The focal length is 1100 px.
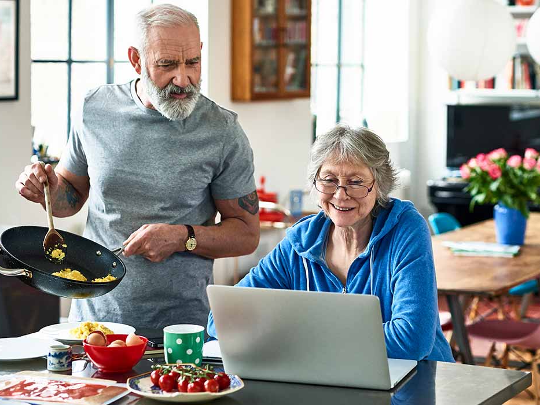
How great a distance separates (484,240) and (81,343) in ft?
10.5

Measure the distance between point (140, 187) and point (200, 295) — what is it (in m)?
0.33

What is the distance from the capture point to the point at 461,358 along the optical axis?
4.77 meters

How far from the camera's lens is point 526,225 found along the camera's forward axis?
534 centimetres

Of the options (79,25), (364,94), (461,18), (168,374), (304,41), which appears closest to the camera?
(168,374)

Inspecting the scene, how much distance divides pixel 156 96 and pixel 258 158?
4.03 m

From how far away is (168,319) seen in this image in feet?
9.23

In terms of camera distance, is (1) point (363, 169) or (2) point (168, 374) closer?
(2) point (168, 374)

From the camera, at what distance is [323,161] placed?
258 centimetres

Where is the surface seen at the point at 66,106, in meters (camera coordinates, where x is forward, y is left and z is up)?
(5.59, 1.02, 0.48)

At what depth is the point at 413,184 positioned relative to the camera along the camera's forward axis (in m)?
8.67

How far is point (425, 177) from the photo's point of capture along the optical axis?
864cm

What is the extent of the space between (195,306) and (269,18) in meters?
3.89

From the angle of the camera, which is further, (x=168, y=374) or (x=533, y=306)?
(x=533, y=306)

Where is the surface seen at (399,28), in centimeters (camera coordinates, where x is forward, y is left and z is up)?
(834, -98, 133)

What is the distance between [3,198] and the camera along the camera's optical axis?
187 inches

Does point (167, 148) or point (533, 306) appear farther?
point (533, 306)

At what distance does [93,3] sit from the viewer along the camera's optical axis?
5.71 metres

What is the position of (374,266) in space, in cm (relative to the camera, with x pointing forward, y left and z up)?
(253, -24, -15)

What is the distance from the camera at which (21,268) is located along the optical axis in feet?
7.87

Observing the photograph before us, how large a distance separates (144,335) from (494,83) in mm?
5931

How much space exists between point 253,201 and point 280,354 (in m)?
0.81

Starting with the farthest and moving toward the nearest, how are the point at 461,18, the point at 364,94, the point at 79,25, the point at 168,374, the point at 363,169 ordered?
the point at 364,94 → the point at 79,25 → the point at 461,18 → the point at 363,169 → the point at 168,374
